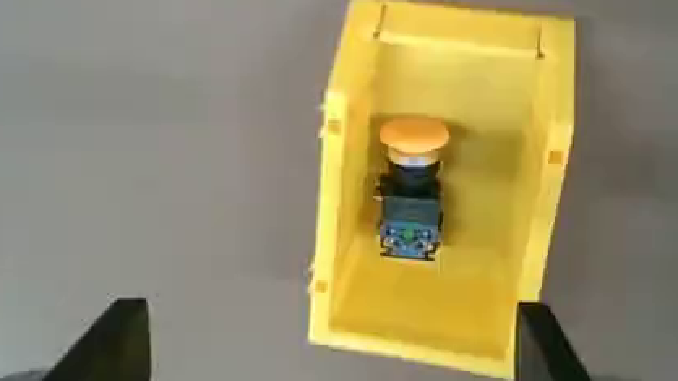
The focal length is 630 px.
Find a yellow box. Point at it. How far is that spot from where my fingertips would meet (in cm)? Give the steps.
Where the fingertips would meet: pixel (336, 312), depth ≈ 15.6 cm
Yellow box: pixel (490, 73), depth ≈ 35.7 cm
Ahead = object depth − fingertip depth = 35.7 − 15.6 = 20.1 cm
Right of the fingertips ≈ 7.7 cm
Down from the fingertips ≈ -7.0 cm
Straight-line distance = √(ahead² + right² + down²) = √(20.1² + 7.7² + (-7.0)²) = 22.6 cm
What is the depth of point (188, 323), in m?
0.444
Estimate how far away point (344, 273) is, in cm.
36.6
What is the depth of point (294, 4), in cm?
36.4
